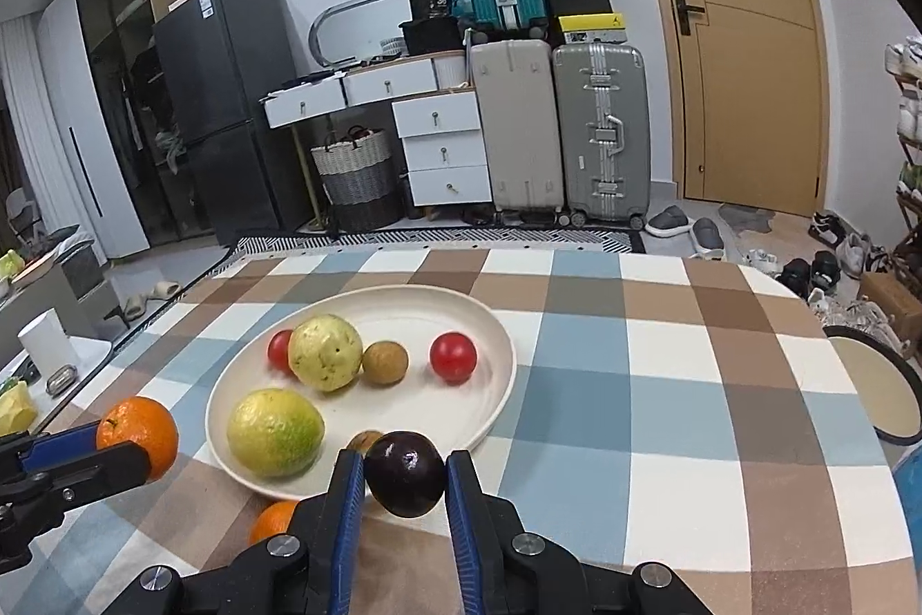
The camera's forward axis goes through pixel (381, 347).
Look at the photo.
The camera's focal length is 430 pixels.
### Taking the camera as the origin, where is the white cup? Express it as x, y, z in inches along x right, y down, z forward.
[-26.1, -1.8, 22.5]

